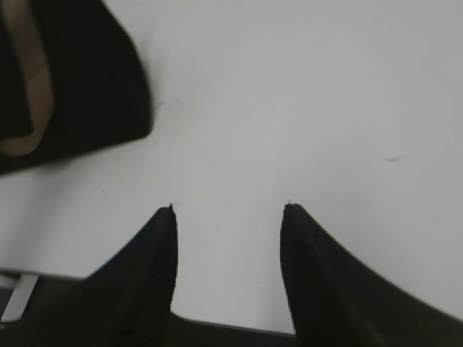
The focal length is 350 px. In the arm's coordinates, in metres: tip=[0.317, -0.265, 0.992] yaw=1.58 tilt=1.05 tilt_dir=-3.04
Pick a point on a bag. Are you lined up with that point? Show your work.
Bag: pixel (79, 79)
Going straight down, the gripper lands at: (270, 339)
Gap right in the picture ≈ -0.174 m
Gap up in the picture ≈ 0.241 m
Picture right, in the arm's axes = (cos(yaw), sin(yaw)) = (cos(1.58), sin(1.58)) = (-0.009, 1.000)
Picture up, in the arm's axes = (-sin(yaw), cos(yaw)) = (-1.000, -0.009)
Move = gap right × picture right + gap up × picture up = -0.174 × (-0.009, 1.000) + 0.241 × (-1.000, -0.009) = (-0.239, -0.176) m
Goal = tip + move = (0.317, -0.265) + (-0.239, -0.176) = (0.078, -0.441) m
Length of the move = √((-0.239)² + (-0.176)²) = 0.297 m
Lined up (within 0.02 m)? 0.297 ≥ 0.02, so no
